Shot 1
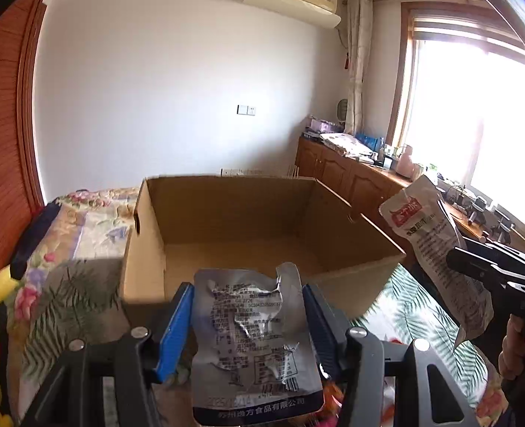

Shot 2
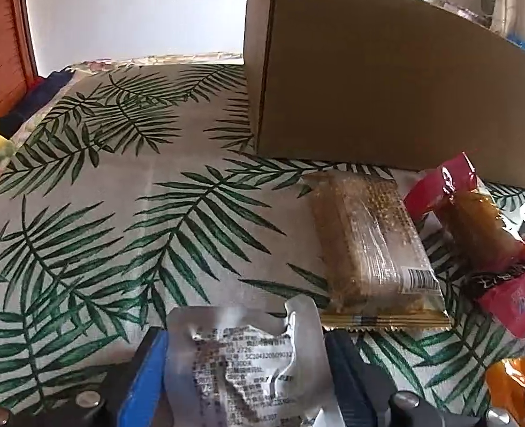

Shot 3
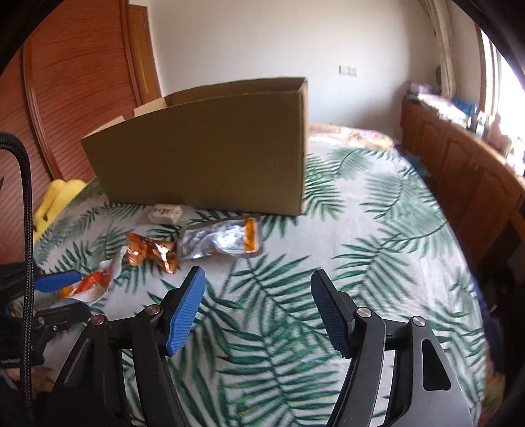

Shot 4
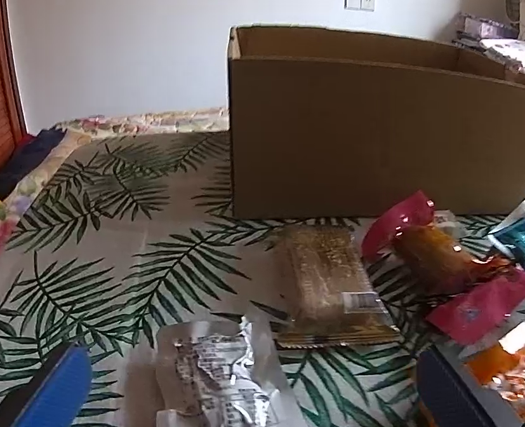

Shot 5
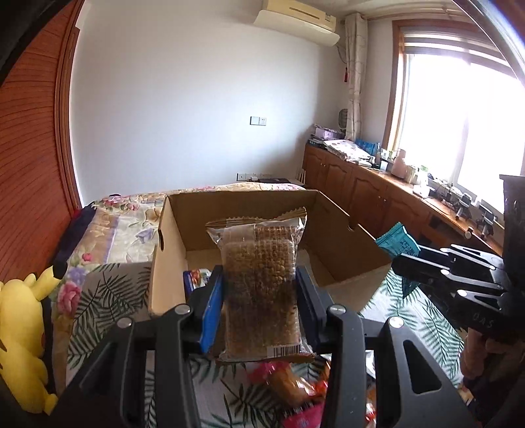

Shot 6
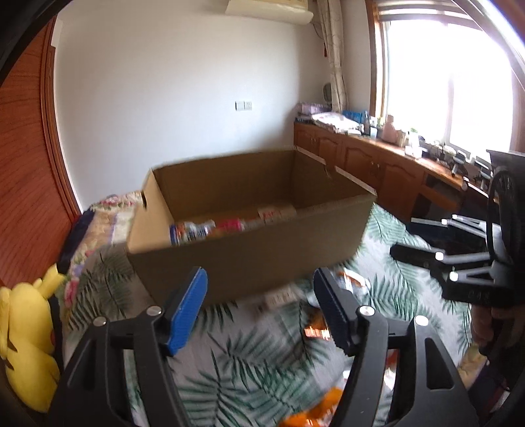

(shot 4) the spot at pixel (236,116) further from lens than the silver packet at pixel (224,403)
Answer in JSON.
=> {"value": true}
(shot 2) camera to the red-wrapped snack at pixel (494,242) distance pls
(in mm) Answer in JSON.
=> {"value_mm": 146}
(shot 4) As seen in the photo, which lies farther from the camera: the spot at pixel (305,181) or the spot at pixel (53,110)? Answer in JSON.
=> {"value": "spot at pixel (53,110)"}
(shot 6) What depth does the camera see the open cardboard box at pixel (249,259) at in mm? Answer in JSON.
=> {"value_mm": 209}
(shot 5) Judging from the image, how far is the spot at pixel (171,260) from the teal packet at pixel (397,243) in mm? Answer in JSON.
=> {"value_mm": 277}
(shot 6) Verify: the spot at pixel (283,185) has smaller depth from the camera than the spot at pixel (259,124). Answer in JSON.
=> {"value": true}
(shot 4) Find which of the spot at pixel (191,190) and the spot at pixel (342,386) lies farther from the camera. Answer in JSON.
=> {"value": "spot at pixel (191,190)"}
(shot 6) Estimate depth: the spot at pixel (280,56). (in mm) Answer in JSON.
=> {"value_mm": 1598}
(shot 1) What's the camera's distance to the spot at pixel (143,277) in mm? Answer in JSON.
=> {"value_mm": 196}
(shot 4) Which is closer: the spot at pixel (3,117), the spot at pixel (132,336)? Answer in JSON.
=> {"value": "spot at pixel (132,336)"}
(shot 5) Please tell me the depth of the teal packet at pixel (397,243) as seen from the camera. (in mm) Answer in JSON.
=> {"value_mm": 156}
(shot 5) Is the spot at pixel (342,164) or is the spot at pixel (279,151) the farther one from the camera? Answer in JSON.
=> {"value": "spot at pixel (279,151)"}
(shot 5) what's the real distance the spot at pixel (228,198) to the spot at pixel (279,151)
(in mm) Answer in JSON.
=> {"value_mm": 1876}
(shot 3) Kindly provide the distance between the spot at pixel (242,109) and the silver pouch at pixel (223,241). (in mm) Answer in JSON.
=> {"value_mm": 109}
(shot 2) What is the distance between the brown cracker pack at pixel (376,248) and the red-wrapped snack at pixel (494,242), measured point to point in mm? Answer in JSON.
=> {"value_mm": 75}
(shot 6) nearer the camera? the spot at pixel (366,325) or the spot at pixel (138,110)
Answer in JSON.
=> {"value": "spot at pixel (366,325)"}
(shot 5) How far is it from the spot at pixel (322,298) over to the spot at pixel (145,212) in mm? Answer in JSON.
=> {"value_mm": 1069}
